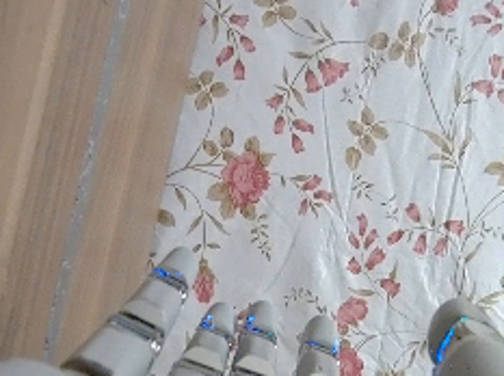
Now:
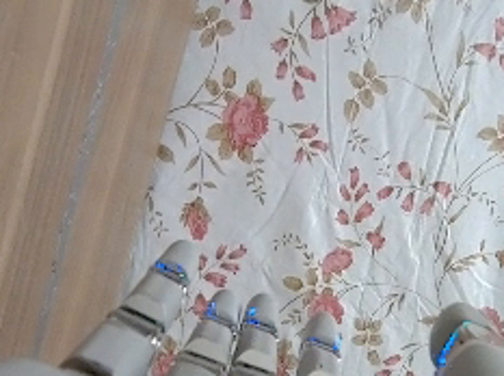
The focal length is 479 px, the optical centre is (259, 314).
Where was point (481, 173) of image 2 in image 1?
[492, 209]
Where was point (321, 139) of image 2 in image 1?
[324, 189]
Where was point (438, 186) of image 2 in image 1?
[449, 226]
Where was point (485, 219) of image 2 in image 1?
[503, 254]
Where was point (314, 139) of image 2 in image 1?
[318, 190]
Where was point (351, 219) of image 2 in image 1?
[362, 267]
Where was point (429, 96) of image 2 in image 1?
[431, 136]
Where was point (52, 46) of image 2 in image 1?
[34, 99]
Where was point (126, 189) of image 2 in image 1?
[126, 254]
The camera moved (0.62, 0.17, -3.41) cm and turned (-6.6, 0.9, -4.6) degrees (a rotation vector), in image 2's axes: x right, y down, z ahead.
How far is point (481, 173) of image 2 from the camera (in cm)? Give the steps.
In image 1: (492, 209)
Lens distortion: small, but non-square pixels can throw off triangulation
Estimated depth ≈ 59.6 cm
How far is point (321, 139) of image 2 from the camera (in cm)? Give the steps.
In image 1: (324, 189)
Lens distortion: small, but non-square pixels can throw off triangulation
Estimated depth ≈ 57.2 cm
